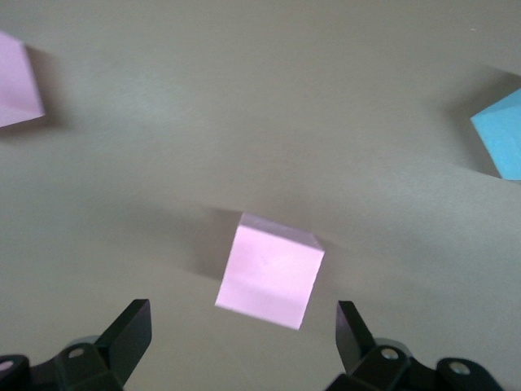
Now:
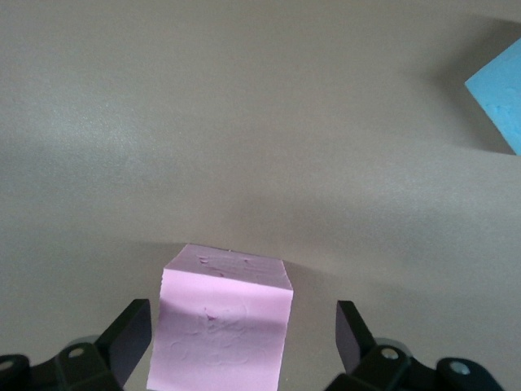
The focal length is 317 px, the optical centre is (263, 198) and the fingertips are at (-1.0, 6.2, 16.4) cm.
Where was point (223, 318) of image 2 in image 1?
[273, 263]
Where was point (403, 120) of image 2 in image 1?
[419, 141]
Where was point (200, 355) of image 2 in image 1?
[254, 287]
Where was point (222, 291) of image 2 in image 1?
[275, 245]
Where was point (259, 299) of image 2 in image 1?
[299, 254]
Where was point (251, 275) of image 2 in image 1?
[294, 238]
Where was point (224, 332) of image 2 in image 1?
[272, 274]
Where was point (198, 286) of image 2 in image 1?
[259, 239]
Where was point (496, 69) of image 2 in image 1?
[496, 111]
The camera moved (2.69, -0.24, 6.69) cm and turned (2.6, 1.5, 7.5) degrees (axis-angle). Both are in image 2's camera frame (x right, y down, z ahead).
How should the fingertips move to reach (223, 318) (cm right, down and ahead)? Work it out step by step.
In image 1: (273, 263)
Lens distortion: small
Corrected for the turn = (273, 263) rotated by (-2.6, -1.5, -7.5) degrees = (274, 277)
Disparity in x = 274 − 223 = 51 px
Pixels from centre = 274 − 263 = 11 px
Depth = (focal length × move right − pixels from centre × move ahead) / disparity = (317 × 2.69 − 11 × 6.69) / 51 = (852.73 − 73.59) / 51 = 779.14 / 51 = 15.3 cm
Right of the camera = (x − centre x) × depth / focal length = (223 − 263) × 15.3 / 317 = -1.9 cm
Down from the camera = (y − centre y) × depth / focal length = (318 − 198) × 15.3 / 317 = 5.8 cm
From the fingertips = (right, down, depth) − fingertips = (-1.9, 5.8, 15.3) − (-1.0, 6.2, 16.4) = (-0.9, -0.4, -1.1) cm
Would closing now pinch that exact spot? yes
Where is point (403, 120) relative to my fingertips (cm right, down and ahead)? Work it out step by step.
In image 1: (419, 141)
Lens distortion: small, but the point shifts too little to triangulate reliably
Depth by eye ≈ 20.5 cm
Right of the camera ≈ 9.2 cm
Down from the camera ≈ -5.1 cm
From the fingertips = (right, down, depth) − fingertips = (9.2, -5.1, 20.5) − (-1.0, 6.2, 16.4) = (10.2, -11.3, 4.1) cm
Would closing now pinch that exact spot? no
